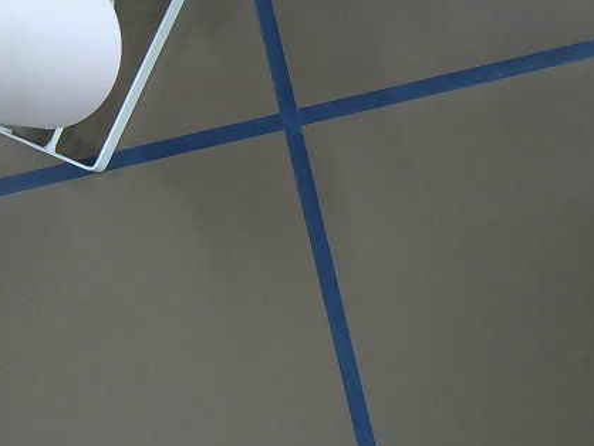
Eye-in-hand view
The distance from the surface at 17,272 to the surface at 88,409 is 8.8 centimeters.
The surface at 576,240 is at a depth of 36.7 centimeters.
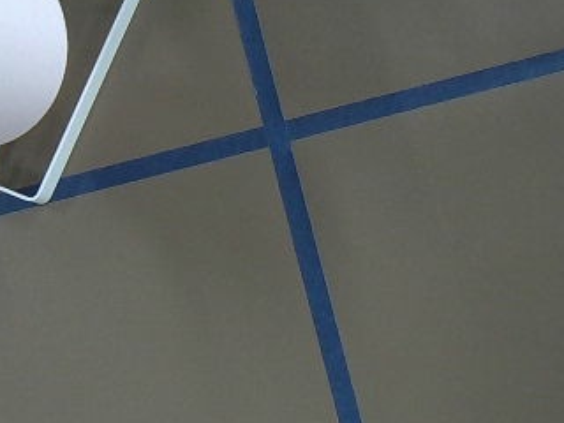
The distance from the surface at 432,122 to the surface at 168,221 is 13.1 centimeters.
The surface at 205,25 is at a depth of 39.0 centimeters.
